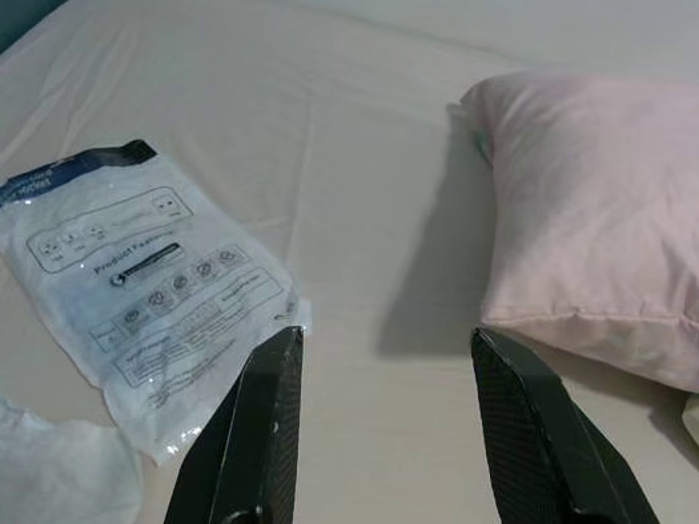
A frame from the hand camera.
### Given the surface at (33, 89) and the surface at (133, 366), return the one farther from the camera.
The surface at (33, 89)

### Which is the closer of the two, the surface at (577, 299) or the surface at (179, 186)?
The surface at (577, 299)

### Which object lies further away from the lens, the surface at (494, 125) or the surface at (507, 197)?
The surface at (494, 125)

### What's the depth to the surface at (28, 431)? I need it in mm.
332 millimetres

